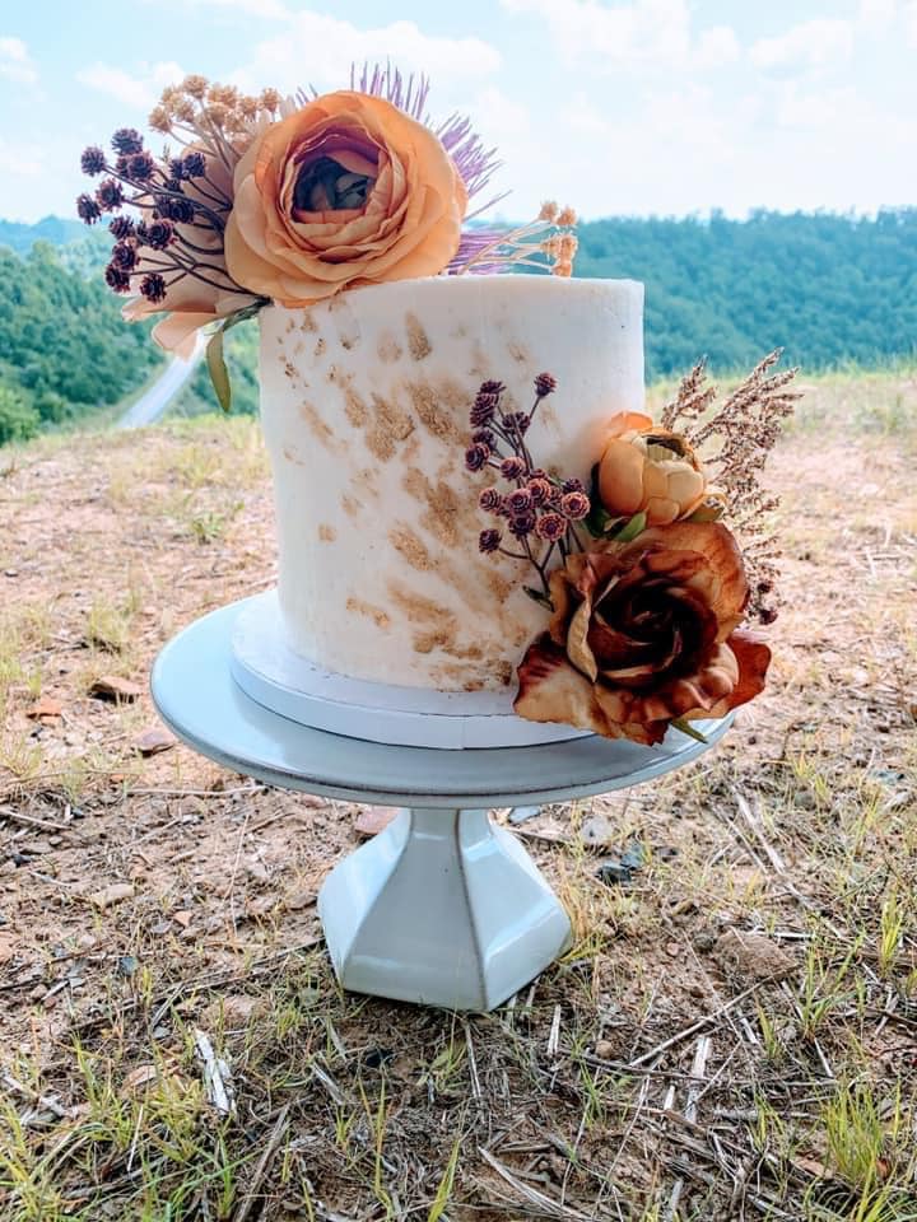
The width across the cake stand base works out to 12 cm.
The dried berry sprig seen at 176,189 is roughly 6 cm across.
Between the cake stand base and the wedding cake seen at 443,427, the one that comes first in depth is the wedding cake.
The physical length of the wedding cake seen at 443,427 comes to roughly 31 cm.
